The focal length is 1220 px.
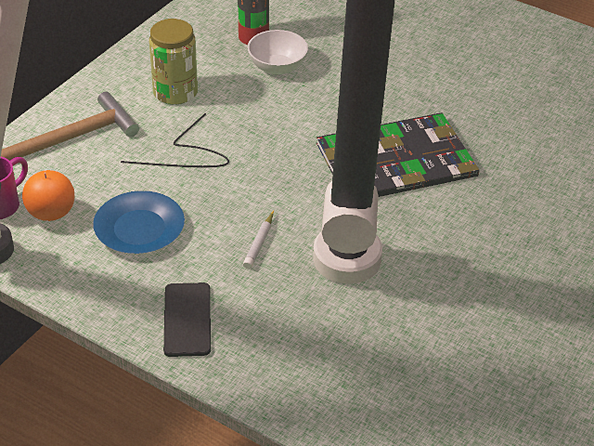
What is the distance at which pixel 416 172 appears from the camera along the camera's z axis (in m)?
2.081

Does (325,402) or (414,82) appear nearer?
(325,402)

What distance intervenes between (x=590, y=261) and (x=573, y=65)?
52.9cm

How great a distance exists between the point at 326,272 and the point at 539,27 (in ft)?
2.701

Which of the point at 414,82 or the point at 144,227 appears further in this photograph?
the point at 414,82

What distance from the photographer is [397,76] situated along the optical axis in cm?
229.9

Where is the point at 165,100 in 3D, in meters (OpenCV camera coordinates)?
(-0.238, -0.221, 2.214)

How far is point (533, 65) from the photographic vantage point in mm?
2332

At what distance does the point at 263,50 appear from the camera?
232.6 cm

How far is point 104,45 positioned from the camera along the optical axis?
2.716 metres

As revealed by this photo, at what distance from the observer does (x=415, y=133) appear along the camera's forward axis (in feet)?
7.074

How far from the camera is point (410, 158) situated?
82.94 inches

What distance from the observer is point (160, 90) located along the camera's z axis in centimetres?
220.4

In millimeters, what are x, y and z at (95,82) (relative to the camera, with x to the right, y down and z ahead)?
(-375, -261, 2268)

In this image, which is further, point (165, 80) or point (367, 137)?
point (165, 80)

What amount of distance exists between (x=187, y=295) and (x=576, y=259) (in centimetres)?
62.3

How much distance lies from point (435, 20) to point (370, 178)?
0.741 metres
